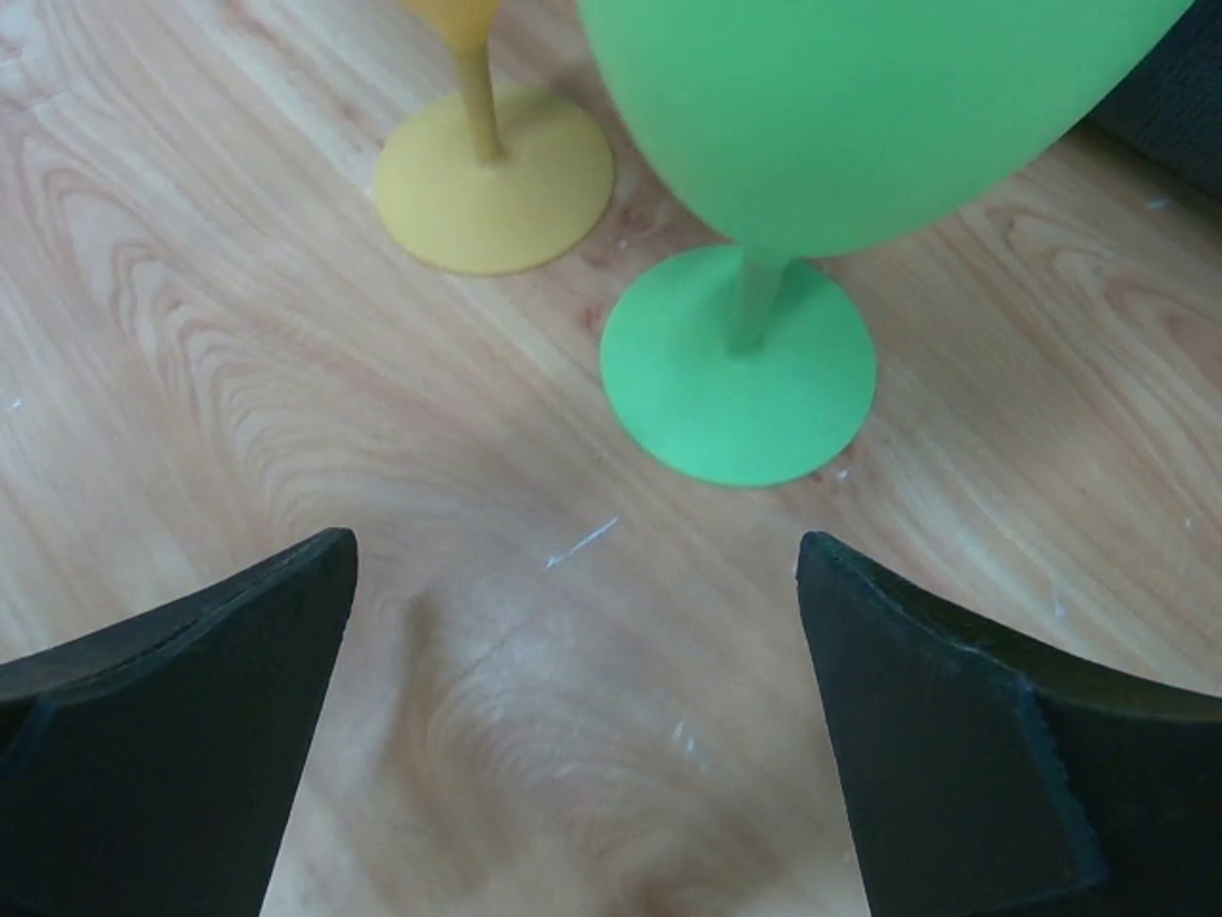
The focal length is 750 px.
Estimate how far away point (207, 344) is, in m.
0.212
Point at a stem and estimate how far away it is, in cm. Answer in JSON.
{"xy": [472, 67], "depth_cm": 18.1}
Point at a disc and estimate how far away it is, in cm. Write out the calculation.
Position in the image: (757, 419)
Edges: (602, 341), (873, 395)
Size in pixels = √((873 - 602)² + (395 - 341)²) = 276 px
Physical size ≈ 7.5 cm
Depth = focal length · physical size / size in pixels = 750 · 7.5 / 276 = 20.4 cm
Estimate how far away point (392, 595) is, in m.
0.183
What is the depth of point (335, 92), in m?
0.248
